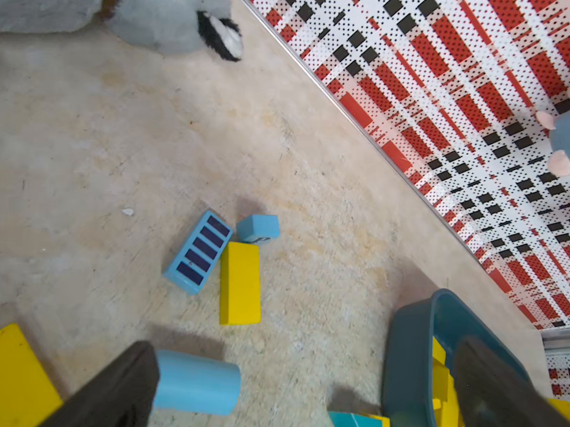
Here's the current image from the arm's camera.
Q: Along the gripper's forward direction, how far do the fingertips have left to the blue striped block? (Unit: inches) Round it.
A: Roughly 5 inches
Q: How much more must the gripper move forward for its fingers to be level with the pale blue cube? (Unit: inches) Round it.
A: Roughly 7 inches
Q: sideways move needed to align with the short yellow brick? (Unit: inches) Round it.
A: 2 inches to the left
